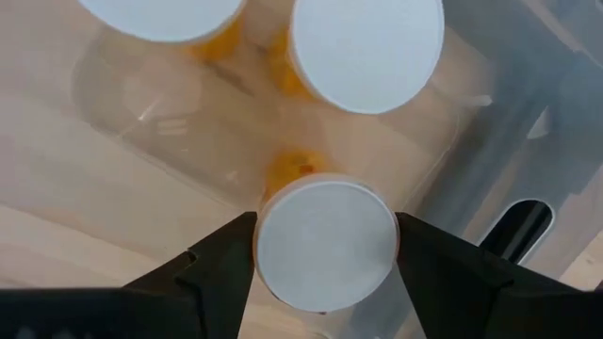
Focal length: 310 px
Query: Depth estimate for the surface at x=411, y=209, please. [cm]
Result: 18.4 cm.
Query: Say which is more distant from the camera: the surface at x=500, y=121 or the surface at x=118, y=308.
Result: The surface at x=500, y=121.
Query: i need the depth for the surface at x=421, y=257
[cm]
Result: 8.5 cm.
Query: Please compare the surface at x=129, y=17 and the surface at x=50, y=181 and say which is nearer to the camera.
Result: The surface at x=129, y=17.
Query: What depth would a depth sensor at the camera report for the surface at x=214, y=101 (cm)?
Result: 14.6 cm.
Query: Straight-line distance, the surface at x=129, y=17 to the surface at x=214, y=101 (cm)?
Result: 7.6 cm.
